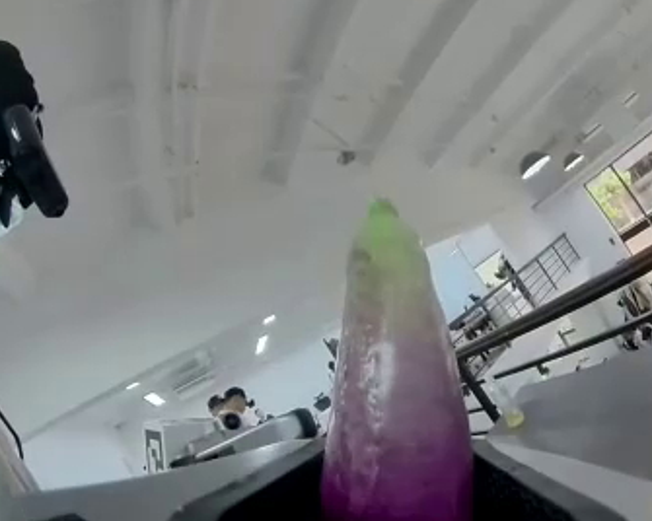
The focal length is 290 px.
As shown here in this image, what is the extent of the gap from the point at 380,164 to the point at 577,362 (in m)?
4.920

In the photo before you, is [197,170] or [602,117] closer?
[197,170]

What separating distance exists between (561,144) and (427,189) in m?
3.665

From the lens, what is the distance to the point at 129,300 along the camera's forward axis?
2534 millimetres

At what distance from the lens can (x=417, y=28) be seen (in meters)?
2.672

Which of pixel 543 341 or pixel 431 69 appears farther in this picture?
pixel 543 341

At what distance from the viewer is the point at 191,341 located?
257.8 cm

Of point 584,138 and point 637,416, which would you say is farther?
point 584,138

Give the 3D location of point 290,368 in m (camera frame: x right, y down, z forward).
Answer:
(-0.860, 2.422, 6.520)

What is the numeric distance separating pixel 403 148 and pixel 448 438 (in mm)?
4847

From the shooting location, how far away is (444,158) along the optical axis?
4885 millimetres

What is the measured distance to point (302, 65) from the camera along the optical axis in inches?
98.41

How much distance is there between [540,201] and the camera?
6.142m

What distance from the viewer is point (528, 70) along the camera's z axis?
137.87 inches

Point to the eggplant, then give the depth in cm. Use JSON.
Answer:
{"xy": [396, 473], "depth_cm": 6.4}

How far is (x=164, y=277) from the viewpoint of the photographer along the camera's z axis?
2.736 m

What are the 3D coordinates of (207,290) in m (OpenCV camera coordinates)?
(-1.142, 0.269, 2.836)

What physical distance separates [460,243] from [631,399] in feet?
19.705
